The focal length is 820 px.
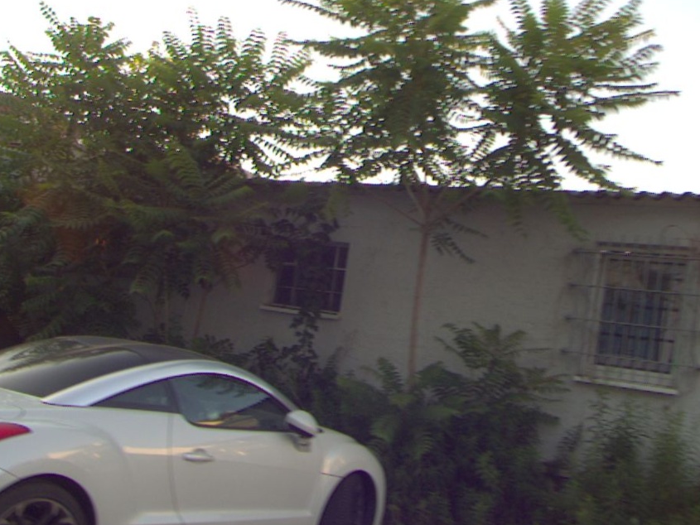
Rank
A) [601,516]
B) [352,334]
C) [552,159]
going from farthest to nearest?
[352,334] > [552,159] > [601,516]

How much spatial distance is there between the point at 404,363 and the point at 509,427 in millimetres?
1480

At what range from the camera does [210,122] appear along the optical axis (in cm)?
934

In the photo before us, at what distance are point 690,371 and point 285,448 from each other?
384 cm

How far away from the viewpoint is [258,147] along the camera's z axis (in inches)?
345

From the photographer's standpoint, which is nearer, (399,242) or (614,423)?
(614,423)

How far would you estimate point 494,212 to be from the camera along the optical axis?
8189mm

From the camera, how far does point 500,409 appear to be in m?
7.27

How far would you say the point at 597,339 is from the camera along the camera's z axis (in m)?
7.62

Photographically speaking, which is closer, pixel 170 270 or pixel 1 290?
pixel 170 270

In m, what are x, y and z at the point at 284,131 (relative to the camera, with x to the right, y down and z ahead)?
(-0.60, -1.14, 7.57)

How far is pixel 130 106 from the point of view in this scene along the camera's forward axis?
8.61 meters

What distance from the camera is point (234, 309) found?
31.3 ft

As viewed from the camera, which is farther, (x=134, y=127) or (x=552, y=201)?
(x=134, y=127)

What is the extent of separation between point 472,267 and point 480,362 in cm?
99

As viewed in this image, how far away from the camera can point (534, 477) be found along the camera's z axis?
22.8 ft

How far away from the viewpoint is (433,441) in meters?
6.99

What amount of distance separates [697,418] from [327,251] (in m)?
3.95

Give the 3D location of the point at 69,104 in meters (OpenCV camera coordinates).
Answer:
(-2.90, -1.56, 8.57)

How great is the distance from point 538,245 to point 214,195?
3210 millimetres

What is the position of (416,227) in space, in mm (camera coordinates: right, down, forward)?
(688, -339, 8570)

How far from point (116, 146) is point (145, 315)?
2156 millimetres

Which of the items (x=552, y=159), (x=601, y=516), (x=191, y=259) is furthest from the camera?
(x=191, y=259)
